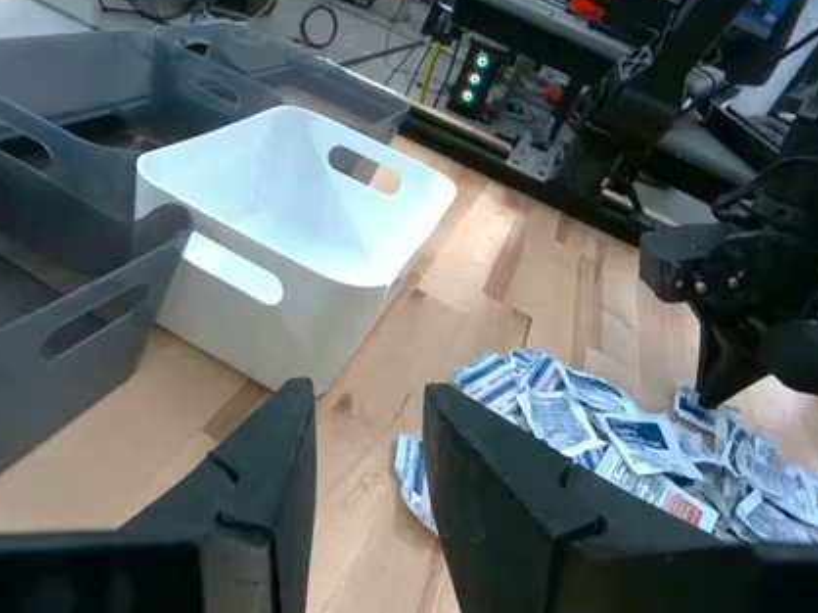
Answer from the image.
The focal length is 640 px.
### Tell me how much farther the gripper must advance to line up with the white bin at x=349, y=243.
A) 20.5 cm
B) 11.5 cm
C) 36.4 cm
D) 6.5 cm
C

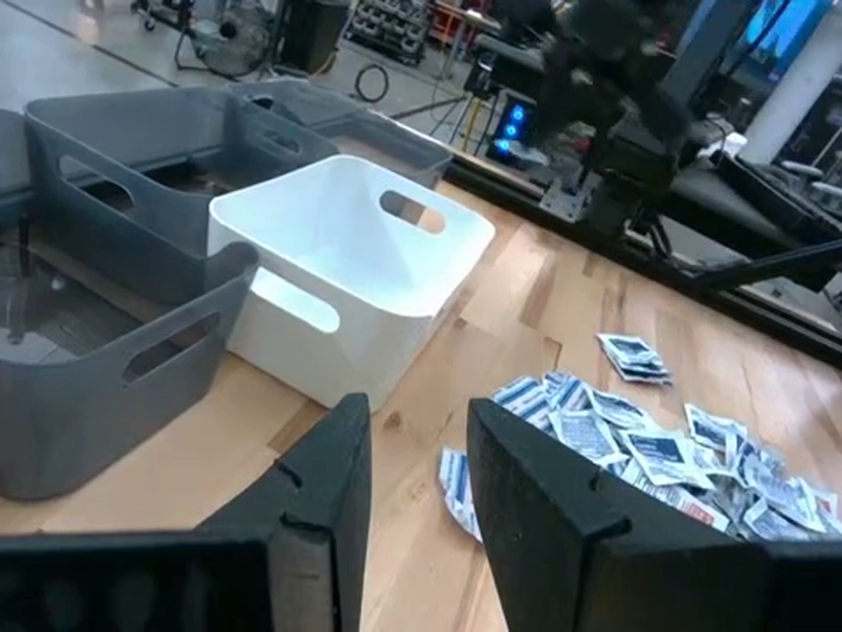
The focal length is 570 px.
### Tell me how much farther the gripper must advance to line up with the grey bin at x=14, y=316.
A) 31.1 cm
B) 21.9 cm
C) 44.0 cm
D) 62.3 cm
B

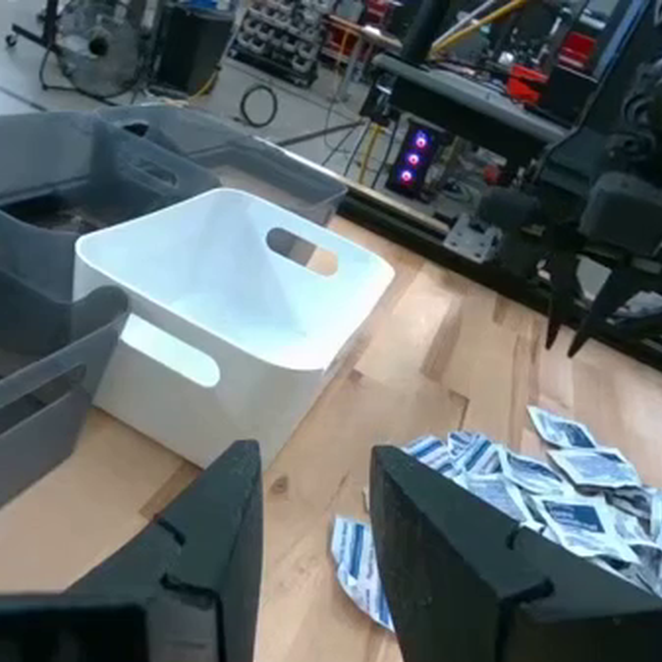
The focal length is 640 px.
### Tell me how much farther the gripper must advance to line up with the white bin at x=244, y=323.
A) 21.1 cm
B) 36.2 cm
B

